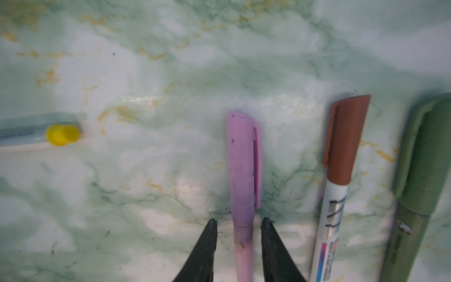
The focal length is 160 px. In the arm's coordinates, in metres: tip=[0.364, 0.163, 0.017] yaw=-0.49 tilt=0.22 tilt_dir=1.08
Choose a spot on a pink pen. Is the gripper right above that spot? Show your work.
Pink pen: at (243, 126)
Spot straight below the gripper: (235, 227)
Gap right in the image ≈ 0.004 m
Gap up in the image ≈ 0.059 m
Image right, in the arm's axes = (cos(yaw), sin(yaw)) = (cos(-0.49), sin(-0.49)) = (0.882, -0.471)
Image up, in the arm's axes = (-sin(yaw), cos(yaw)) = (0.471, 0.882)
Move = gap right × image right + gap up × image up = 0.004 × (0.882, -0.471) + 0.059 × (0.471, 0.882) = (0.031, 0.050) m
Goal = tip + move = (0.364, 0.163) + (0.031, 0.050) = (0.395, 0.213) m
Distance to move = √(0.031² + 0.050²) = 0.059 m
Lined up (within 0.02 m)? 0.059 ≥ 0.02, so no
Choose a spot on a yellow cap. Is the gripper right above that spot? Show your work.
Yellow cap: at (61, 134)
Spot straight below the gripper: (235, 227)
Gap right in the image ≈ -0.084 m
Gap up in the image ≈ 0.054 m
Image right, in the arm's axes = (cos(yaw), sin(yaw)) = (cos(-0.49), sin(-0.49)) = (0.882, -0.471)
Image up, in the arm's axes = (-sin(yaw), cos(yaw)) = (0.471, 0.882)
Move = gap right × image right + gap up × image up = -0.084 × (0.882, -0.471) + 0.054 × (0.471, 0.882) = (-0.049, 0.087) m
Goal = tip + move = (0.364, 0.163) + (-0.049, 0.087) = (0.315, 0.250) m
Distance to move = √((-0.049)² + 0.087²) = 0.100 m
Lined up (within 0.02 m)? 0.100 ≥ 0.02, so no
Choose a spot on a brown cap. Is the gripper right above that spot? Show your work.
Brown cap: at (348, 111)
Spot straight below the gripper: (235, 227)
Gap right in the image ≈ 0.052 m
Gap up in the image ≈ 0.066 m
Image right, in the arm's axes = (cos(yaw), sin(yaw)) = (cos(-0.49), sin(-0.49)) = (0.882, -0.471)
Image up, in the arm's axes = (-sin(yaw), cos(yaw)) = (0.471, 0.882)
Move = gap right × image right + gap up × image up = 0.052 × (0.882, -0.471) + 0.066 × (0.471, 0.882) = (0.077, 0.034) m
Goal = tip + move = (0.364, 0.163) + (0.077, 0.034) = (0.441, 0.197) m
Distance to move = √(0.077² + 0.034²) = 0.084 m
Lined up (within 0.02 m)? 0.084 ≥ 0.02, so no
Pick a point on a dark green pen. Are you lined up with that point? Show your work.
Dark green pen: at (417, 152)
Spot straight below the gripper: (235, 227)
Gap right in the image ≈ 0.092 m
Gap up in the image ≈ 0.047 m
Image right, in the arm's axes = (cos(yaw), sin(yaw)) = (cos(-0.49), sin(-0.49)) = (0.882, -0.471)
Image up, in the arm's axes = (-sin(yaw), cos(yaw)) = (0.471, 0.882)
Move = gap right × image right + gap up × image up = 0.092 × (0.882, -0.471) + 0.047 × (0.471, 0.882) = (0.103, -0.002) m
Goal = tip + move = (0.364, 0.163) + (0.103, -0.002) = (0.467, 0.161) m
Distance to move = √(0.103² + (-0.002)²) = 0.103 m
Lined up (within 0.02 m)? 0.103 ≥ 0.02, so no
